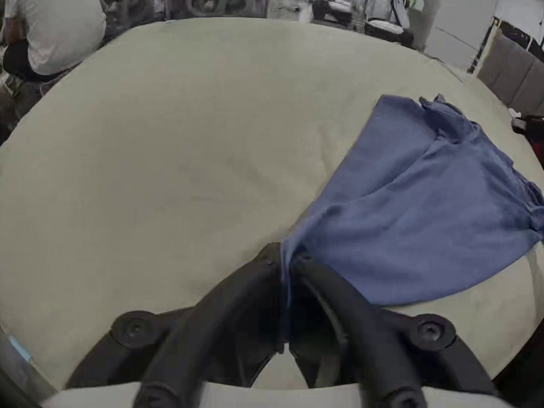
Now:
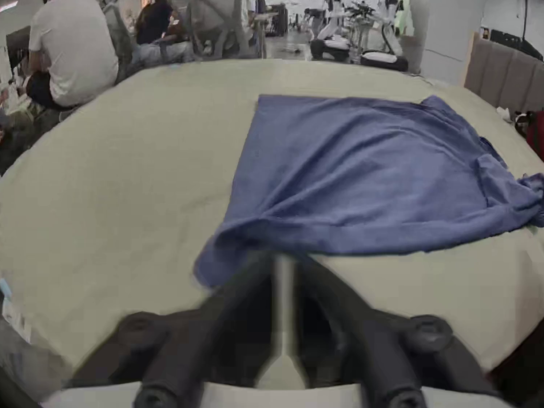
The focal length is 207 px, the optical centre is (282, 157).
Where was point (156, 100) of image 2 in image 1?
[156, 67]
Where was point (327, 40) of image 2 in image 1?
[331, 2]
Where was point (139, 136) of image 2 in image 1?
[141, 122]
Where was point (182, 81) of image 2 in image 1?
[185, 42]
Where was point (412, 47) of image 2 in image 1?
[420, 21]
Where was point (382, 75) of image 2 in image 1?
[402, 55]
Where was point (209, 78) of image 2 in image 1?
[218, 39]
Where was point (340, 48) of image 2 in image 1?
[344, 12]
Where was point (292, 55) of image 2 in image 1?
[292, 14]
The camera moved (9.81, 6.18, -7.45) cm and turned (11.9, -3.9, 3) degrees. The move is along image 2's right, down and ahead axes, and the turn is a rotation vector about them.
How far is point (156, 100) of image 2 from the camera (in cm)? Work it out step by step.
Same point in image 1: (156, 67)
Lens distortion: too large to triangulate
Estimated depth: about 55.3 cm
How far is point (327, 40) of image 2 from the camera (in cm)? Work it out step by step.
Same point in image 1: (331, 2)
Lens distortion: too large to triangulate
Estimated depth: about 327.9 cm
